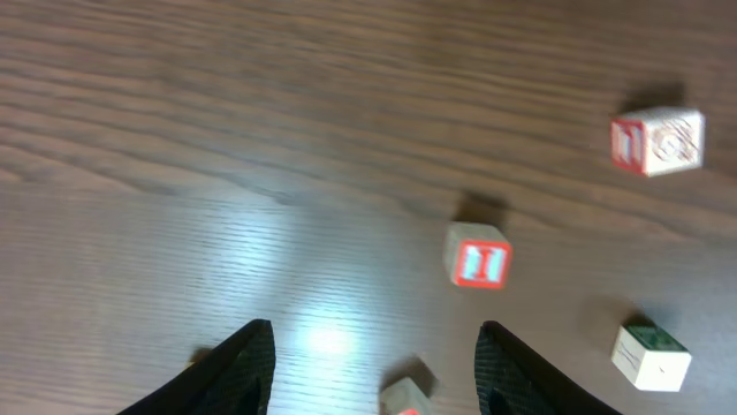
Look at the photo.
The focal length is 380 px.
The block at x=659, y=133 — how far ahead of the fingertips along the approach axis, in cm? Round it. 13 cm or so.
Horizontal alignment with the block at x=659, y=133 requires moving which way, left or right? Should be right.
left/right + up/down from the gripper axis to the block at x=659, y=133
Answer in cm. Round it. The gripper should go 16 cm to the right and 2 cm up.
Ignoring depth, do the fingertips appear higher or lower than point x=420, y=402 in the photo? In the photo, the fingertips appear higher than point x=420, y=402.
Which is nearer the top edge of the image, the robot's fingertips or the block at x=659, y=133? The block at x=659, y=133 is closer to the top edge than the robot's fingertips.
